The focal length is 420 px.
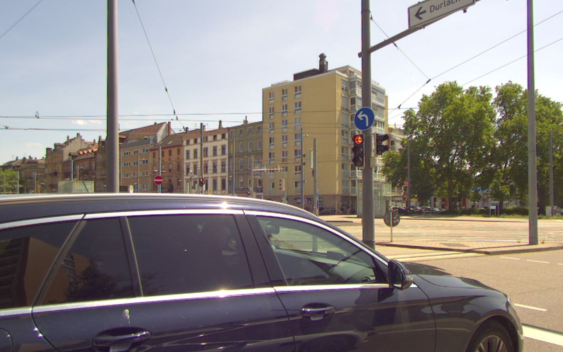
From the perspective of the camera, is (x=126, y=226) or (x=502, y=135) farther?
(x=502, y=135)

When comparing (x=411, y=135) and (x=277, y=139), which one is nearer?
(x=411, y=135)

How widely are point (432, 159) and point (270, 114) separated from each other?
1164 inches

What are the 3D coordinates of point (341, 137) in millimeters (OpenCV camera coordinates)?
(9912, -6125, 72311)

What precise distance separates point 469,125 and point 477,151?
13.7 feet

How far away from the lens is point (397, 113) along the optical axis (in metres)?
73.4

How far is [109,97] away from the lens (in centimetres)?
886

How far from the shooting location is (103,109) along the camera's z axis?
8.83 meters

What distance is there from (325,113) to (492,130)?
26.1 meters

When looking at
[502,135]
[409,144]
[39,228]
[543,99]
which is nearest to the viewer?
[39,228]

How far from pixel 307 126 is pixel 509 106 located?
30.4 m

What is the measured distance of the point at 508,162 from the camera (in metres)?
68.4

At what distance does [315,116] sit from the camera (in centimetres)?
7205

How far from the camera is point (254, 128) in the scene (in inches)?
3164

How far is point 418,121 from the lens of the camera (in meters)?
75.3

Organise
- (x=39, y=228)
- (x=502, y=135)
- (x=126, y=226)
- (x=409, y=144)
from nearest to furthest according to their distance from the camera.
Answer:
(x=39, y=228)
(x=126, y=226)
(x=502, y=135)
(x=409, y=144)

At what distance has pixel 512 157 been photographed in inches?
2530

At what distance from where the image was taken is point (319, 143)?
71208mm

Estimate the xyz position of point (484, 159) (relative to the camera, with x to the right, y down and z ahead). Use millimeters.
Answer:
(29438, -2216, 64507)

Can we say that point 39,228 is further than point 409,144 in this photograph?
No

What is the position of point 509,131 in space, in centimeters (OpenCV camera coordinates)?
(3419, -640, 6736)

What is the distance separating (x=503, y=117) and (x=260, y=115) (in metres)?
39.0

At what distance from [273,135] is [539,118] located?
41519 mm
